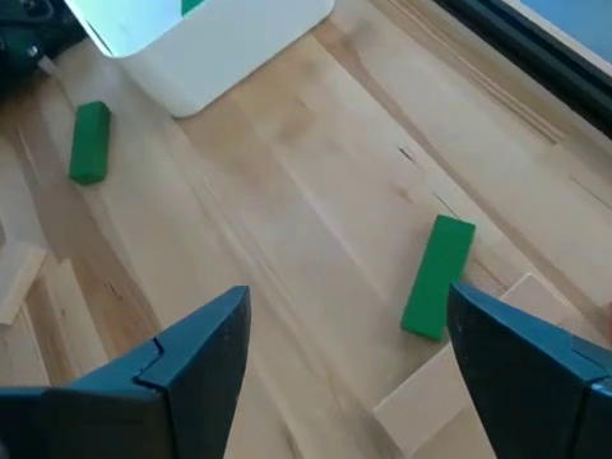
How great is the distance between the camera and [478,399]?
0.089 meters

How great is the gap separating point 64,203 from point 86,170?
3.6cm

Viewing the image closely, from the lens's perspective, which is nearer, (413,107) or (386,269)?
(386,269)

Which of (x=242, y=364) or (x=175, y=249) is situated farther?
(x=175, y=249)

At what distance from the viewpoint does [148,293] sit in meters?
0.301

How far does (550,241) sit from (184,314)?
0.803 feet

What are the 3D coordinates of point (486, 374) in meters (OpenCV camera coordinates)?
(0.038, 0.030, 0.085)

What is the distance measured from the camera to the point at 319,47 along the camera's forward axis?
0.349m

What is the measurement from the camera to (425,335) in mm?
240

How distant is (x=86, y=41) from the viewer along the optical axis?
1.386 ft

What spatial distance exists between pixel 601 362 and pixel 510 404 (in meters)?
0.020

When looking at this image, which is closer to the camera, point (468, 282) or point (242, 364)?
point (242, 364)

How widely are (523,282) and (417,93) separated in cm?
15.9

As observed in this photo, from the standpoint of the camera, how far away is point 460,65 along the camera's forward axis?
312mm

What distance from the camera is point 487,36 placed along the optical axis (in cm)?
31.2

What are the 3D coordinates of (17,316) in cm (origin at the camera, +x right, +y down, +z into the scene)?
(-22.3, 6.7, 32.0)

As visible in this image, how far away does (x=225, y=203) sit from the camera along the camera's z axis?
1.033 ft

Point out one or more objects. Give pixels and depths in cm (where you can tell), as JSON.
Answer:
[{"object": "tan block", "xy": [458, 381]}, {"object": "green bar", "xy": [436, 276], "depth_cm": 24.7}]
